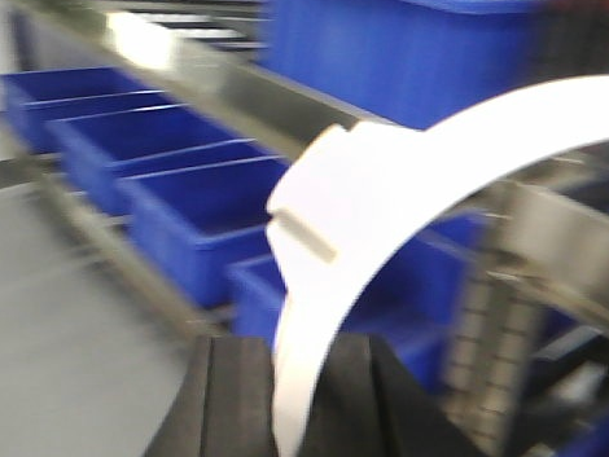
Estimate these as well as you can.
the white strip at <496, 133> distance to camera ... 11 cm
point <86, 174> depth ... 164 cm
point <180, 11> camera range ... 141 cm
